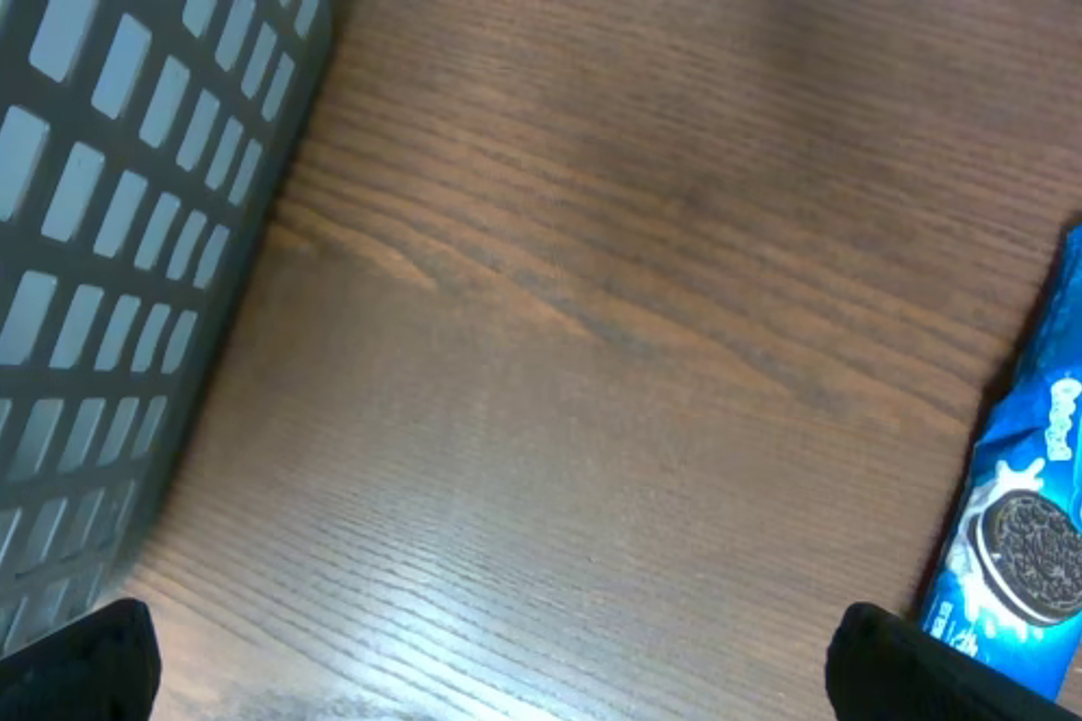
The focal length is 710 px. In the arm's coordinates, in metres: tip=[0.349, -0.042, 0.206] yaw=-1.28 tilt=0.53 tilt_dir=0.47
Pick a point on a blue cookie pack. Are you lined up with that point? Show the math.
Blue cookie pack: at (1054, 481)
Where the gripper would land: (535, 501)
Error right in the picture ~ 0.194 m
Error up in the picture ~ 0.014 m
Picture right, in the arm's axes = (cos(yaw), sin(yaw)) = (cos(-1.28), sin(-1.28)) = (0.287, -0.958)
Picture up, in the arm's axes = (-sin(yaw), cos(yaw)) = (0.958, 0.287)
Move = error right * picture right + error up * picture up = 0.194 * (0.287, -0.958) + 0.014 * (0.958, 0.287) = (0.069, -0.182) m
Target = tip + move = (0.349, -0.042) + (0.069, -0.182) = (0.418, -0.224) m
Distance to move = sqrt(0.069**2 + (-0.182)**2) = 0.195 m
Lined up (within 0.02 m)? 0.195 >= 0.02, so no
